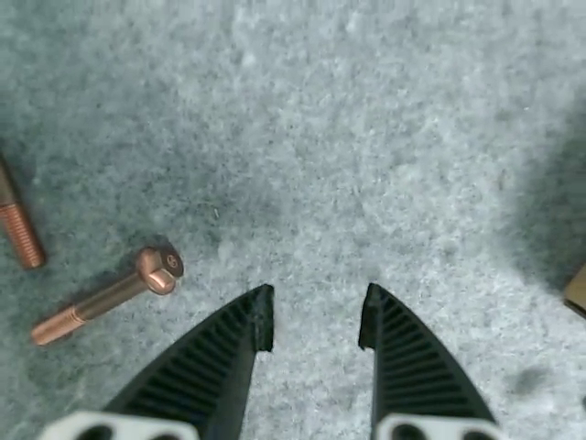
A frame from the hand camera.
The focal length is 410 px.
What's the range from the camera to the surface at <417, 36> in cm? 15.3cm
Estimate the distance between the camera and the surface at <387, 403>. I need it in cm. 8.3cm
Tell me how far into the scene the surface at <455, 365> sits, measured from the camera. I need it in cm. 9.2cm
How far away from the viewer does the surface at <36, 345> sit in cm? 18.7cm
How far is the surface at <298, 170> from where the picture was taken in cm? 16.5cm
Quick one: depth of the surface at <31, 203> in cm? 17.6cm
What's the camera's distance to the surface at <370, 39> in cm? 15.5cm
